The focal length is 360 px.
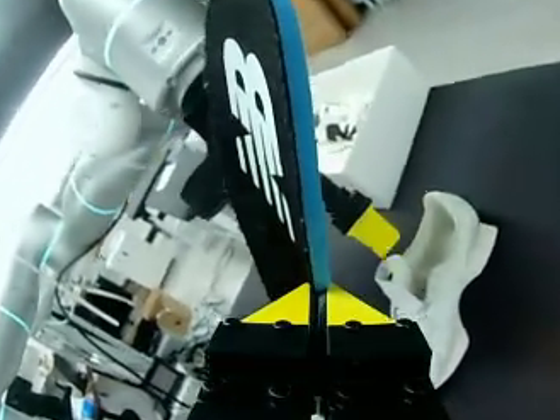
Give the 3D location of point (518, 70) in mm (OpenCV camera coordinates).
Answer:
(449, -253, 536)

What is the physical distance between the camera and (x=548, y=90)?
0.46 m

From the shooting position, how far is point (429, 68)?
2047 millimetres

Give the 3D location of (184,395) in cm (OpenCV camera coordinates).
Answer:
(-57.0, 108.7, 185.3)

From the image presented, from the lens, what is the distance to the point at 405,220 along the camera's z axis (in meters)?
0.62

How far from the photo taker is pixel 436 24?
219.1cm

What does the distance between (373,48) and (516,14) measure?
1347 millimetres

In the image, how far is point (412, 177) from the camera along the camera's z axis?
654mm

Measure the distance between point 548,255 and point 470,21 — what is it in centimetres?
219.0

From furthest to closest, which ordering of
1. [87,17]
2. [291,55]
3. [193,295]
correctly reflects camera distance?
1. [193,295]
2. [87,17]
3. [291,55]

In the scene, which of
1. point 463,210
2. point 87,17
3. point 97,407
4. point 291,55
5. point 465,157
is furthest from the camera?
point 97,407

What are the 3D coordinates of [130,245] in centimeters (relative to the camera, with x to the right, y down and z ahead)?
(-161.6, 42.1, 366.0)

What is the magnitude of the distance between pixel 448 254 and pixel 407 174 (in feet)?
0.93

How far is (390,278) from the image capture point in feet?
1.42

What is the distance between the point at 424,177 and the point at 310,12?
3.15 meters

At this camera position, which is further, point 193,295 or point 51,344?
point 193,295

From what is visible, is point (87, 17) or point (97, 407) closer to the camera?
point (87, 17)

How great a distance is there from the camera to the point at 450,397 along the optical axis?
0.40 meters

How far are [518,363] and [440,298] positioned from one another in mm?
141

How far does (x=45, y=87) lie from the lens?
3783mm

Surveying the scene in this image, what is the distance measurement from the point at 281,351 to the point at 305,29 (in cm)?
379.1

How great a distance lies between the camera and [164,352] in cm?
234.0

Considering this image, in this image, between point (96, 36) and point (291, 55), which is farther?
point (96, 36)
